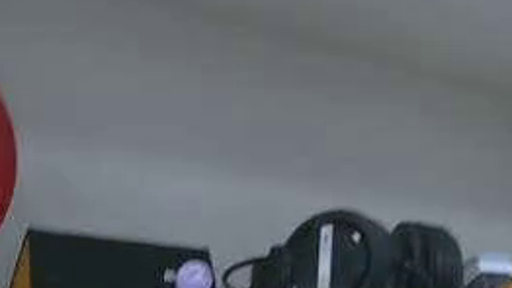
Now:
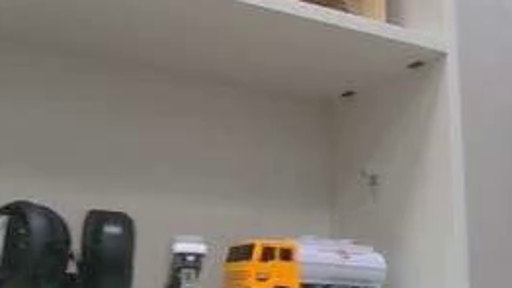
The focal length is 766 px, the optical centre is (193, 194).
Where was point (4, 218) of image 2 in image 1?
[329, 228]
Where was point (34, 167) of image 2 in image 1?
[282, 168]
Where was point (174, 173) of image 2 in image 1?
[414, 179]
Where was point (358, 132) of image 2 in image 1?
out of view
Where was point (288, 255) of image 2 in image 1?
out of view
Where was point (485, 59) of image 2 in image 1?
out of view
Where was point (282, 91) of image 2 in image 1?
out of view
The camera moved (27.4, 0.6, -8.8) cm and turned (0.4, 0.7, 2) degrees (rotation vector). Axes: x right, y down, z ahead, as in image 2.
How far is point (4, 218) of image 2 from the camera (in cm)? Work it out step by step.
In image 1: (329, 228)
Lens distortion: small
Without the rotation = (329, 228) rotated by (-0.4, -0.7, -2) degrees = (321, 229)
Disparity in x = 321 − 4 = 317 px
Pixels from centre = 321 − 193 = 128 px
Depth = (focal length × move right − pixels from centre × move ahead) ÷ disparity = (766 × 27.4 − 128 × (-8.8)) ÷ 317 = (20988.4 − (-1126.4)) ÷ 317 = 22114.8 ÷ 317 = 69.8 cm
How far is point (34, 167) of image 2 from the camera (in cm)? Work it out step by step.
In image 1: (282, 168)
Lens distortion: small
Without the rotation = (282, 168) rotated by (-0.4, -0.7, -2) degrees = (272, 170)
Disparity in x = 272 − 34 = 238 px
Pixels from centre = 272 − 193 = 79 px
Depth = (focal length × move right − pixels from centre × move ahead) ÷ disparity = (766 × 27.4 − 79 × (-8.8)) ÷ 238 = (20988.4 − (-695.2)) ÷ 238 = 21683.6 ÷ 238 = 91.1 cm
